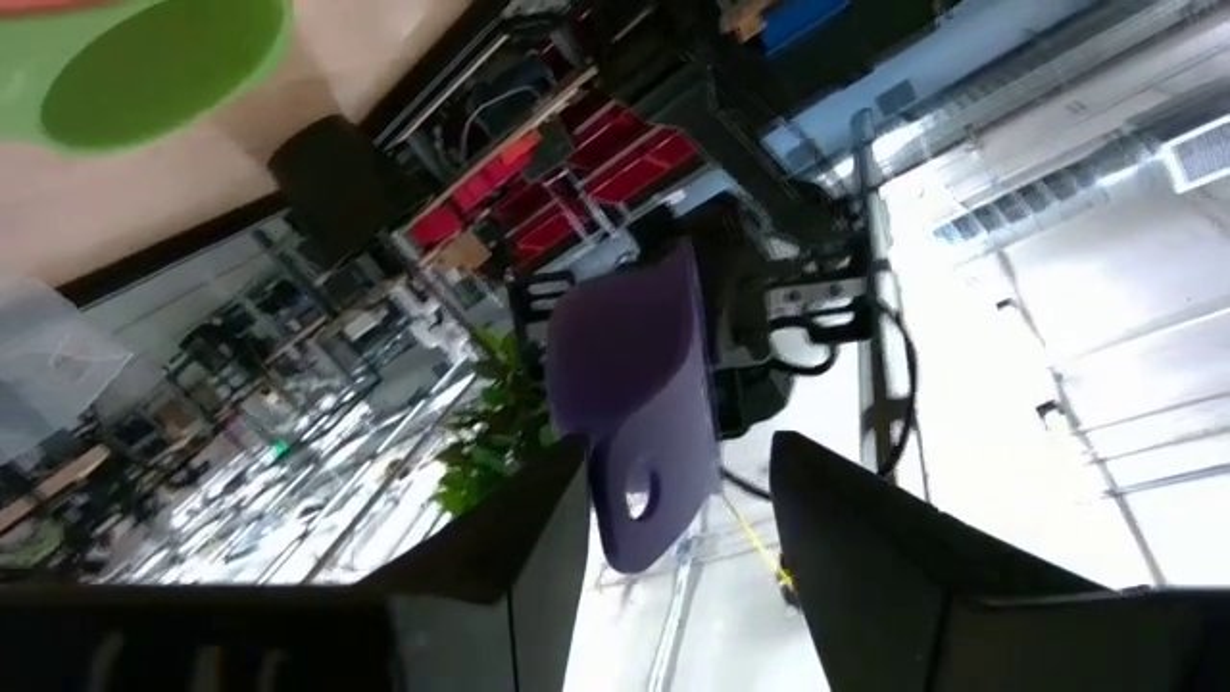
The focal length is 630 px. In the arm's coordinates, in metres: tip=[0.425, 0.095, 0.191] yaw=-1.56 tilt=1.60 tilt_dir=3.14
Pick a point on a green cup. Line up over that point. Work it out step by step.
Green cup: pixel (118, 70)
Where the gripper would land: above the image
Offset right in the image ≈ -0.088 m
Offset up in the image ≈ -0.120 m
Image right, in the arm's axes = (cos(yaw), sin(yaw)) = (cos(-1.56), sin(-1.56)) = (0.011, -1.000)
Image up, in the arm's axes = (-sin(yaw), cos(yaw)) = (1.000, 0.011)
Move = offset right · image right + offset up · image up = -0.088 · (0.011, -1.000) + (-0.120) · (1.000, 0.011) = (-0.121, 0.087) m
New position = tip + move = (0.425, 0.095) + (-0.121, 0.087) = (0.304, 0.182) m
Distance to move = √((-0.121)² + 0.087²) = 0.149 m
Lined up before the move (within 0.02 m)? 0.149 ≥ 0.02, so no
